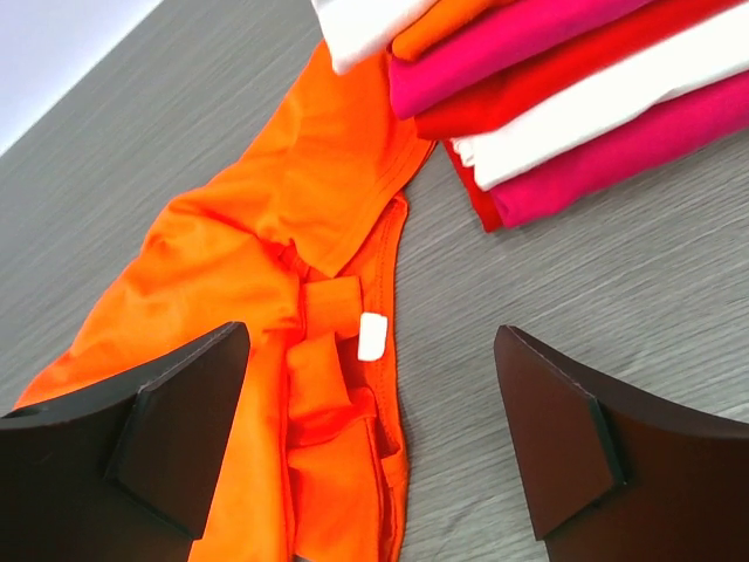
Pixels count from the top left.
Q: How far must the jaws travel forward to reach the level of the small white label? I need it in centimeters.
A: Estimated 5.7 centimetres.
